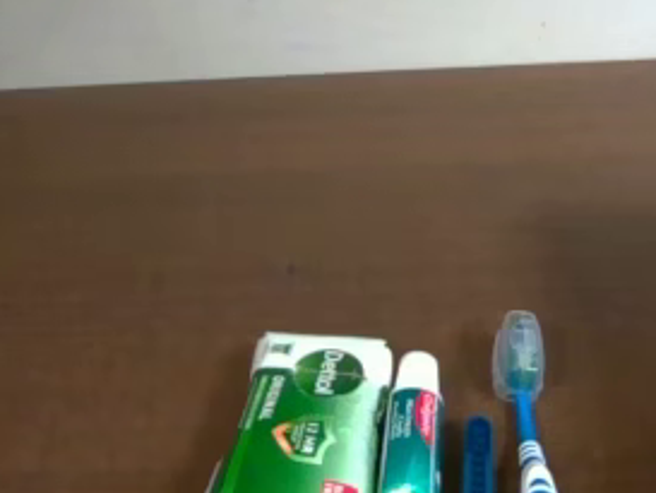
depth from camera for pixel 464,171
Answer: Somewhere near 49.0cm.
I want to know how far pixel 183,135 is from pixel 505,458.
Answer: Around 33.7cm.
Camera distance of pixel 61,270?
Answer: It's 43.0cm away.
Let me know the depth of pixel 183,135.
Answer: Somewhere near 55.3cm.
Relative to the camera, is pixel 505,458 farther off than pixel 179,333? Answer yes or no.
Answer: No.
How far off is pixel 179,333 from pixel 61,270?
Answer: Close to 9.3cm.
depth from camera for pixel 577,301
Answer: Around 38.4cm.
